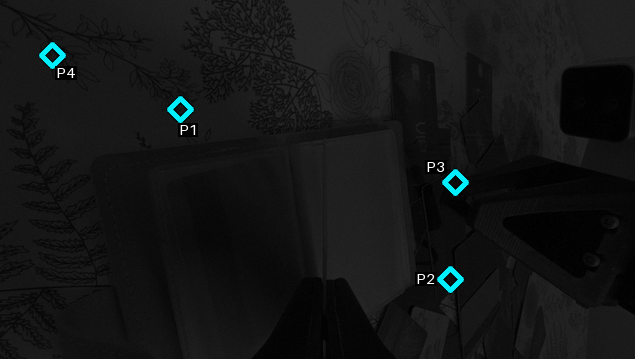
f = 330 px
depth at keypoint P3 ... 18 cm.
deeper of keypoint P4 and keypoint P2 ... Keypoint P2.
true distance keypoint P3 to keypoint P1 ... 15 cm.
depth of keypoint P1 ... 12 cm.
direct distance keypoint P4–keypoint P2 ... 27 cm.
